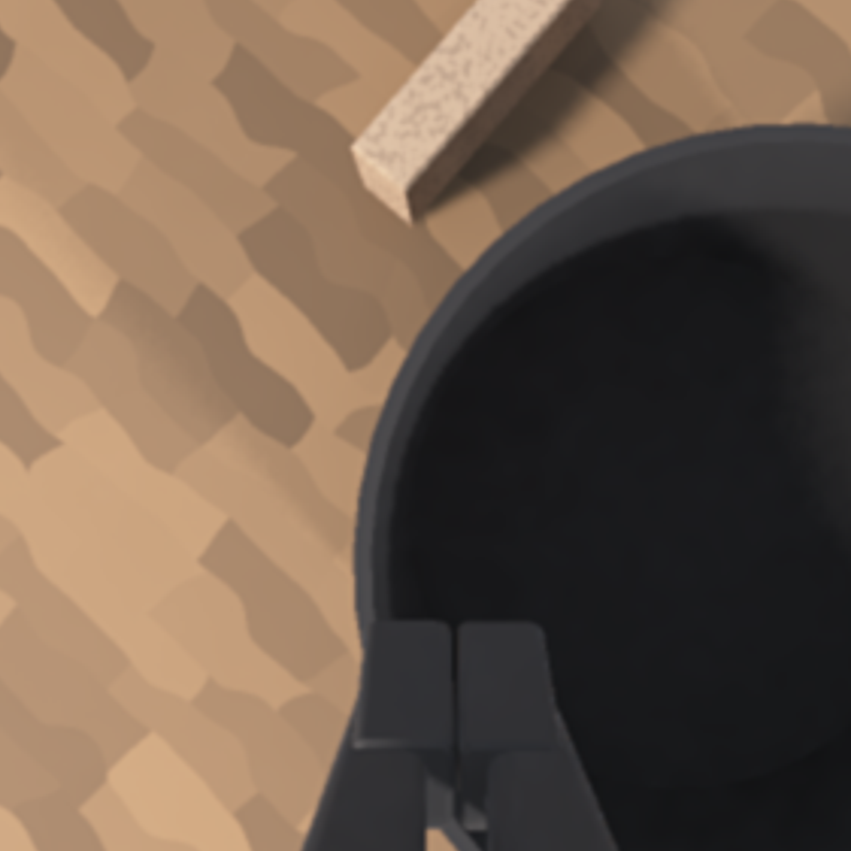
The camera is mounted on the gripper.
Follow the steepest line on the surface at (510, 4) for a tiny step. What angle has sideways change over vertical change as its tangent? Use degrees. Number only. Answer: 90
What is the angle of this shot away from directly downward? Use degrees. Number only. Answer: 2
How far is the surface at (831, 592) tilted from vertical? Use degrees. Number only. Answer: 90
